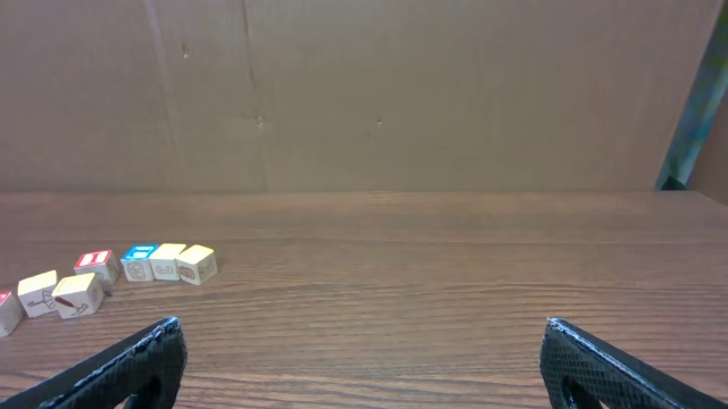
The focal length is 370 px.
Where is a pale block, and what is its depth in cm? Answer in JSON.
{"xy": [76, 293], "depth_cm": 35.5}
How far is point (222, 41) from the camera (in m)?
0.534
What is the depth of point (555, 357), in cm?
8.8
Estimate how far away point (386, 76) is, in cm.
54.8
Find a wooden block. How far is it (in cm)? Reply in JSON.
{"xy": [36, 288], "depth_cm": 35.8}
